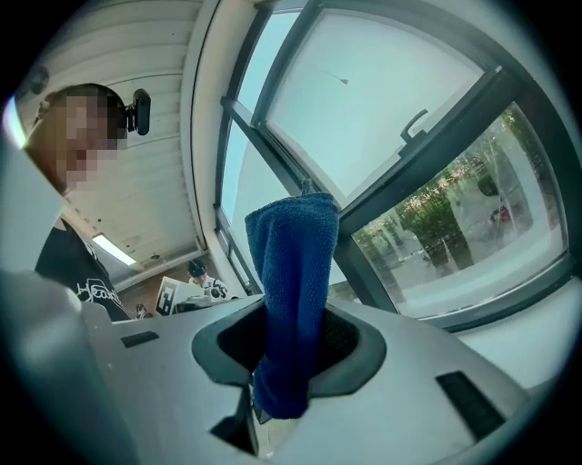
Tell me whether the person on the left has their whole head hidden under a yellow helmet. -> No, they don't.
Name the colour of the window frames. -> Dark grey or black.
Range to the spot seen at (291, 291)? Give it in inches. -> roughly 3.0 inches
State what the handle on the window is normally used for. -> It is used for opening, closing and latching the window.
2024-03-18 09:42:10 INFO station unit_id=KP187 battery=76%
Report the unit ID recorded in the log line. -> The unit ID recorded is KP187.
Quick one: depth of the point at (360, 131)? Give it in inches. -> roughly 16.8 inches
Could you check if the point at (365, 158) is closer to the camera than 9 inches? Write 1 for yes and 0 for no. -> 0
